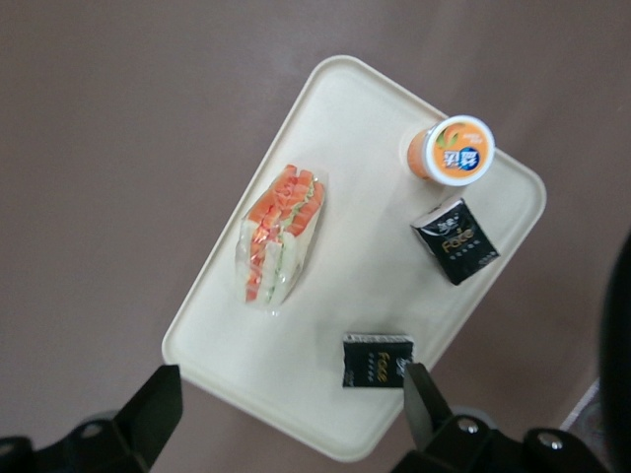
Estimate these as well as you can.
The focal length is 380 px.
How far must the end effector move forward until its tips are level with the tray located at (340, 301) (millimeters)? 249 mm
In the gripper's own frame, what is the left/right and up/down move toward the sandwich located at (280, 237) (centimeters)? Left 2.1 cm / up 3.4 cm
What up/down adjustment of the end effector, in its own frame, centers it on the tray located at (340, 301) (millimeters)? Down 47 mm
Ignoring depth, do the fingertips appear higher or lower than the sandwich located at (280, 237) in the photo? Lower
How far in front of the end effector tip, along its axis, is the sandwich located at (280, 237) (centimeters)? 14.5 cm
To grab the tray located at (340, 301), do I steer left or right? Right
